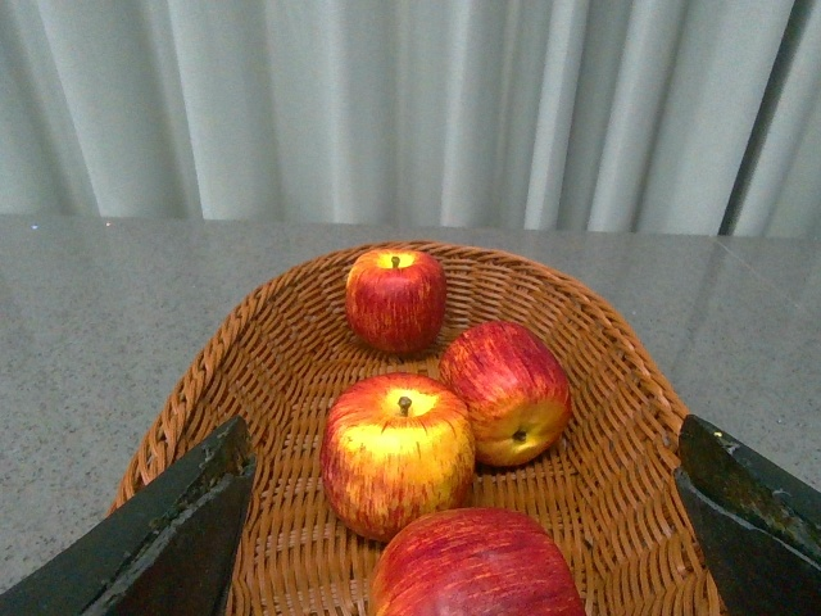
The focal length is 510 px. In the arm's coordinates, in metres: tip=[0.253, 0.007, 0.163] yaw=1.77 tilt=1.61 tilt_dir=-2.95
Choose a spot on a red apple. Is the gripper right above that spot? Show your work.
Red apple: pixel (477, 561)
Spot straight below the gripper: below the image
Offset right in the image ≈ 0.014 m
Offset up in the image ≈ 0.023 m
Image right, in the arm's axes = (cos(yaw), sin(yaw)) = (cos(1.77), sin(1.77)) = (-0.198, 0.980)
Image up, in the arm's axes = (-sin(yaw), cos(yaw)) = (-0.980, -0.198)
Move = offset right · image right + offset up · image up = 0.014 · (-0.198, 0.980) + 0.023 · (-0.980, -0.198) = (-0.025, 0.009) m
New position = tip + move = (0.253, 0.007) + (-0.025, 0.009) = (0.228, 0.016) m
Distance to move = √((-0.025)² + 0.009²) = 0.027 m
Lined up (within 0.02 m)? 0.027 ≥ 0.02, so no
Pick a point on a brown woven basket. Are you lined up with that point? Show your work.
Brown woven basket: pixel (284, 353)
Spot straight below the gripper: below the image
Offset right in the image ≈ -0.087 m
Offset up in the image ≈ 0.202 m
Image right, in the arm's axes = (cos(yaw), sin(yaw)) = (cos(1.77), sin(1.77)) = (-0.198, 0.980)
Image up, in the arm's axes = (-sin(yaw), cos(yaw)) = (-0.980, -0.198)
Move = offset right · image right + offset up · image up = -0.087 · (-0.198, 0.980) + 0.202 · (-0.980, -0.198) = (-0.181, -0.125) m
New position = tip + move = (0.253, 0.007) + (-0.181, -0.125) = (0.072, -0.118) m
Distance to move = √((-0.181)² + (-0.125)²) = 0.220 m
Lined up (within 0.02 m)? 0.220 ≥ 0.02, so no
